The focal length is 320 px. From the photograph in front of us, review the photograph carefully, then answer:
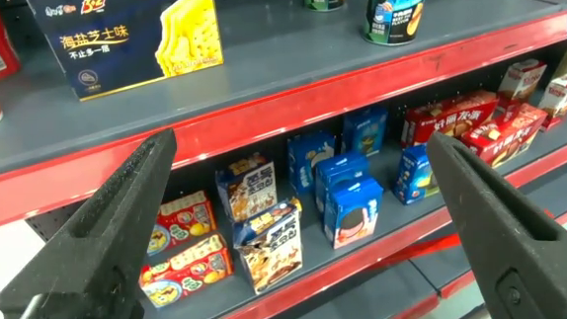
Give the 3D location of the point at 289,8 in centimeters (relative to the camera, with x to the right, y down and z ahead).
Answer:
(0.9, -23.9, 50.6)

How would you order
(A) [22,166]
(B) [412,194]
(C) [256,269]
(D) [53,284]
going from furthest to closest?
1. (B) [412,194]
2. (C) [256,269]
3. (A) [22,166]
4. (D) [53,284]

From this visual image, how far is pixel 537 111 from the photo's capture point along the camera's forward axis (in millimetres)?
772

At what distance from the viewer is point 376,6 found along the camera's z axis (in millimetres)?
362

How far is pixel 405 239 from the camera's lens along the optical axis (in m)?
0.692

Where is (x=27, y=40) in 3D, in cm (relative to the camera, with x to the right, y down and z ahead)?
(-36.2, -16.7, 43.6)

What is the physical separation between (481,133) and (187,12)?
0.681 metres

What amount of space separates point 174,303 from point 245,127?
0.427 m

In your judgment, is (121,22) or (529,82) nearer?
(121,22)

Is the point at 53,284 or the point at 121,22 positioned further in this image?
the point at 121,22

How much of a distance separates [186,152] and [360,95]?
188 millimetres

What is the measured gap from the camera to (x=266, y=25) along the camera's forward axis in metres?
0.447

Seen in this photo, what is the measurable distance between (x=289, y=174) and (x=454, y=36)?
17.75 inches

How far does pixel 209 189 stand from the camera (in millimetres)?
705

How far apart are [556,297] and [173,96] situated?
29.8 centimetres

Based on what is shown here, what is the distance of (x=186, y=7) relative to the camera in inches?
12.07

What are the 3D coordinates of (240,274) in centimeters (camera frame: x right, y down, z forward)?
(-8.3, 21.9, 61.0)

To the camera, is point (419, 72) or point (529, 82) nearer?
point (419, 72)

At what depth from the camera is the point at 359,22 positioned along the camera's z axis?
1.437 ft

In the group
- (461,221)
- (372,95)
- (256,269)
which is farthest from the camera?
(256,269)

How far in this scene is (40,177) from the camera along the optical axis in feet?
0.826

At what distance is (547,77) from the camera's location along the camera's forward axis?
0.984 metres

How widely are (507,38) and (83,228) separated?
19.50 inches
